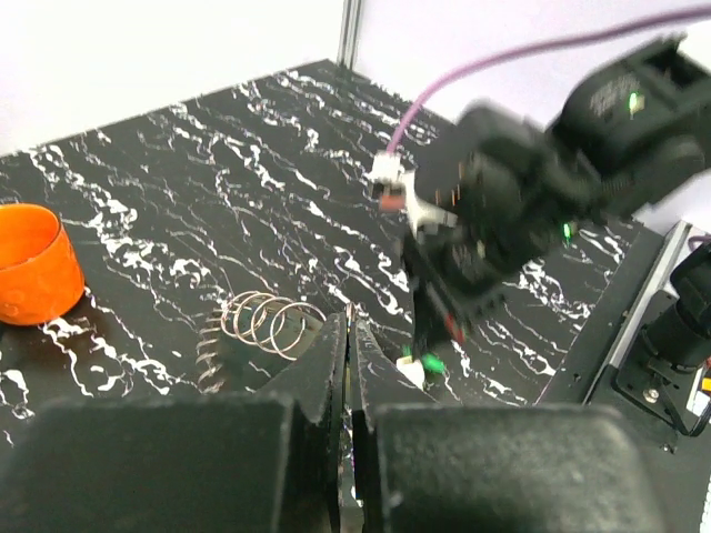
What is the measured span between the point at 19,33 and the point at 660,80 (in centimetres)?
66.6

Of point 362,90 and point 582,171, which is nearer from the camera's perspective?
point 582,171

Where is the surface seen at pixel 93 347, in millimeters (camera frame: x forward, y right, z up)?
(410, -251, -73)

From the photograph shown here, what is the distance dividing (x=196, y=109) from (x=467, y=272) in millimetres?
593

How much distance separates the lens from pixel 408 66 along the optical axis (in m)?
0.880

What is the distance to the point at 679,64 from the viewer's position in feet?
0.786

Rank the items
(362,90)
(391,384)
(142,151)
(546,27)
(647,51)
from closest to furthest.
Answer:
1. (391,384)
2. (647,51)
3. (142,151)
4. (546,27)
5. (362,90)

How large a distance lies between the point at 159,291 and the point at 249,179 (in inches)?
8.74

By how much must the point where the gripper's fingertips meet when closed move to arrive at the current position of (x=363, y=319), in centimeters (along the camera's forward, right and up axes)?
(33.0, 0.9, -3.4)

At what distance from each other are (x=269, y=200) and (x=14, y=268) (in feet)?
0.984

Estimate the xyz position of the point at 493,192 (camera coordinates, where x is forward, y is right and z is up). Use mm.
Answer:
(251, 79, 45)

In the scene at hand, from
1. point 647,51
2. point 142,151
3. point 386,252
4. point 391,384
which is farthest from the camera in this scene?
point 142,151

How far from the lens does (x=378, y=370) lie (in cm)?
9.3

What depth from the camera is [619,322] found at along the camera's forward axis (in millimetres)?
538

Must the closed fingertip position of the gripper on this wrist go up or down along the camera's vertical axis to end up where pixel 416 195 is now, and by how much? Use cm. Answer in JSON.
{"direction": "up", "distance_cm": 6.7}

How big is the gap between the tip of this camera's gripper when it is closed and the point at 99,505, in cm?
11.5

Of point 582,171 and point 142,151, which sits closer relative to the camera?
point 582,171

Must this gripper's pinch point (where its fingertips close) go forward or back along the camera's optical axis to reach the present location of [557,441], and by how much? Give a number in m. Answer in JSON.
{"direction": "back", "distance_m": 0.111}

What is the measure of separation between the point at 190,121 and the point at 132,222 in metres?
0.246

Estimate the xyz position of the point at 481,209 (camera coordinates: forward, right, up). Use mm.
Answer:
(256, 74, 36)

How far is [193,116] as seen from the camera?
0.704 meters

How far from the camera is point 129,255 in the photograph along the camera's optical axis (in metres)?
0.490

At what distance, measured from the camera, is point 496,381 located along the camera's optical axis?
44.9 centimetres

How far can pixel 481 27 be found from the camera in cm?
75.0

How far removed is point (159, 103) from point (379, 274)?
485 mm

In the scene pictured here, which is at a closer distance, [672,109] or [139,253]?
[672,109]

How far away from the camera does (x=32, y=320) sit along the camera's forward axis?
40.8cm
